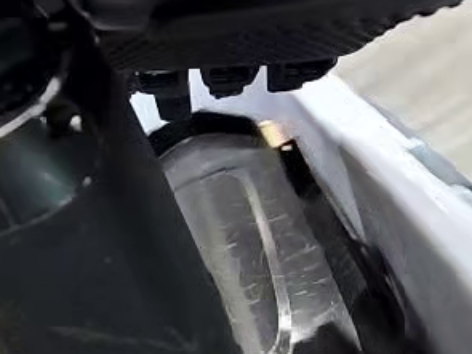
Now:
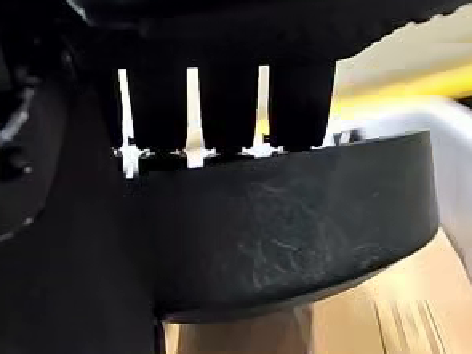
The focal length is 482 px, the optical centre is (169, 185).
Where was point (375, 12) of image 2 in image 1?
on the gripper
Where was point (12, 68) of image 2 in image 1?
on the gripper
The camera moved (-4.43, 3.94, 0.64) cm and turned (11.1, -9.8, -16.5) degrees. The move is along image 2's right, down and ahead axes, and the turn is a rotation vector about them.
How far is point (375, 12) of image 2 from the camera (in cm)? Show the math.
In image 1: it moves with the camera, so can't triangulate
Estimated depth: about 6.4 cm
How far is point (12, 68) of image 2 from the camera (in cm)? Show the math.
In image 1: it moves with the camera, so can't triangulate
Estimated depth: about 6.2 cm
